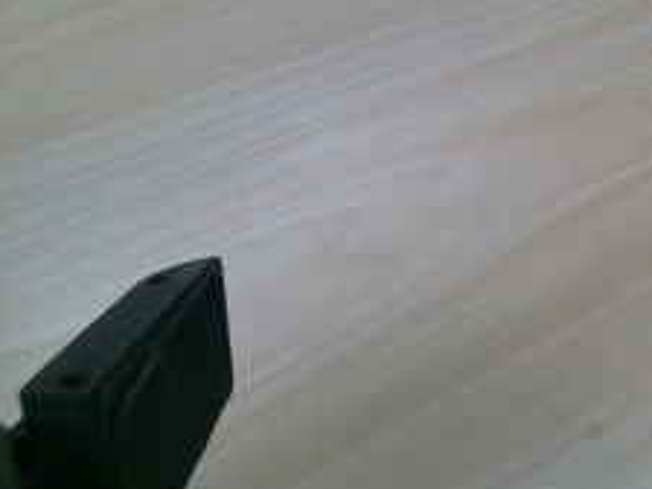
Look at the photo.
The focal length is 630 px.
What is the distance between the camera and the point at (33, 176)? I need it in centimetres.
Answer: 20.4
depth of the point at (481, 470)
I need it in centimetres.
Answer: 20.8
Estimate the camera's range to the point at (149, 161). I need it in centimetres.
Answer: 21.0
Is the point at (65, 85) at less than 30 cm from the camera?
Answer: Yes
